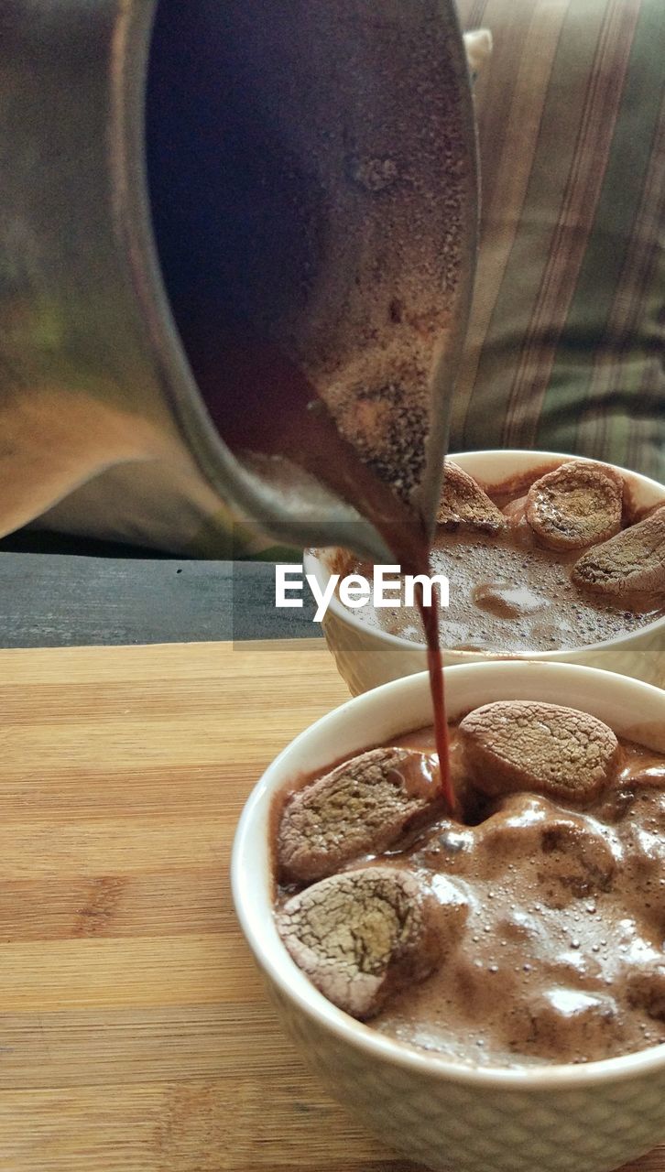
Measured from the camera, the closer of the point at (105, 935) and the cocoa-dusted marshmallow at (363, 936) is the cocoa-dusted marshmallow at (363, 936).
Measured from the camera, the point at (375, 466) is 309 millimeters away.
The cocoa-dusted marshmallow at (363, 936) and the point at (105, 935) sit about 102 millimeters from each other.
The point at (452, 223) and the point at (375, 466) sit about 45 millimeters from each other.
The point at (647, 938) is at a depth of 324 millimeters.
